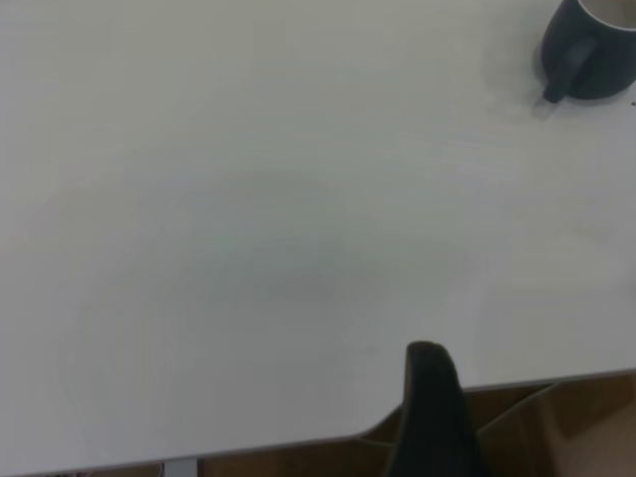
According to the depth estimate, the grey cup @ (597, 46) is 47 centimeters from the camera.
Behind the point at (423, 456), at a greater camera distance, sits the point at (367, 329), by 38 centimeters.
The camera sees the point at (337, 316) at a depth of 48 centimeters.
